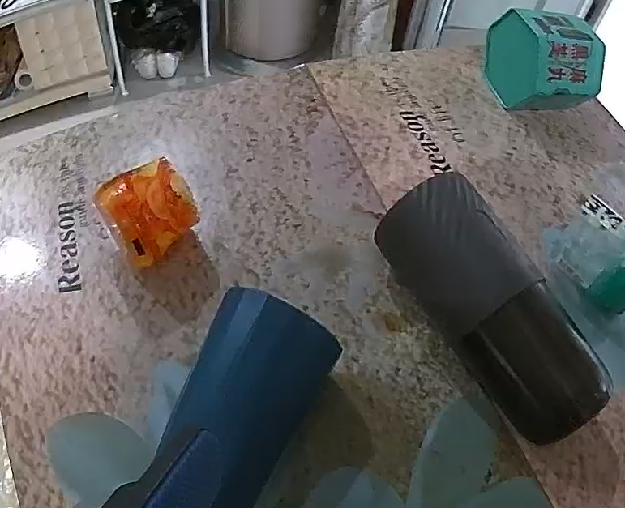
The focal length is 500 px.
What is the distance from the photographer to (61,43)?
1.348 metres

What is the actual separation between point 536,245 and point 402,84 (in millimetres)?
215

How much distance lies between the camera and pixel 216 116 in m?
0.442

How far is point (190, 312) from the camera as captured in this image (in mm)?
334

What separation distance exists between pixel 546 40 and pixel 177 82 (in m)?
1.461

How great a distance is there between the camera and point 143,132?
0.428 metres

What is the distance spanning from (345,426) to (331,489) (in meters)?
0.041

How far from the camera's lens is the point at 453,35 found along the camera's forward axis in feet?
5.402

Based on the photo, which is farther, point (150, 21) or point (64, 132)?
point (150, 21)

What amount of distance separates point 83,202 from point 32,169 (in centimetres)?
8.1

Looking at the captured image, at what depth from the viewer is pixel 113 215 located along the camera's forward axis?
0.988 ft

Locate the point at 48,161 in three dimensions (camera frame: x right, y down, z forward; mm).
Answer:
(-248, -86, 408)

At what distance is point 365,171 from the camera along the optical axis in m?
0.410

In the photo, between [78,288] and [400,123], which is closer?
[78,288]

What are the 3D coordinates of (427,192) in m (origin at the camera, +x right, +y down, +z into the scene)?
(0.072, -0.039, 0.308)

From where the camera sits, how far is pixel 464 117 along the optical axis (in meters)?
0.459

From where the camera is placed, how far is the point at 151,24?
4.910 feet

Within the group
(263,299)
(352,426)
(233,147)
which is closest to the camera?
(263,299)

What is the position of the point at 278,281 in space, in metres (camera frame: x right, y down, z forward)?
(-0.024, 0.019, 0.350)

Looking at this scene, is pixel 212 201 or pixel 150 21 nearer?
pixel 212 201

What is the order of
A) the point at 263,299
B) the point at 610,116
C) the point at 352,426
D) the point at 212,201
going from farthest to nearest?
1. the point at 610,116
2. the point at 212,201
3. the point at 352,426
4. the point at 263,299

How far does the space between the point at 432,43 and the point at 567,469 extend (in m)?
1.561

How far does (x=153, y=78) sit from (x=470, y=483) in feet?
5.535
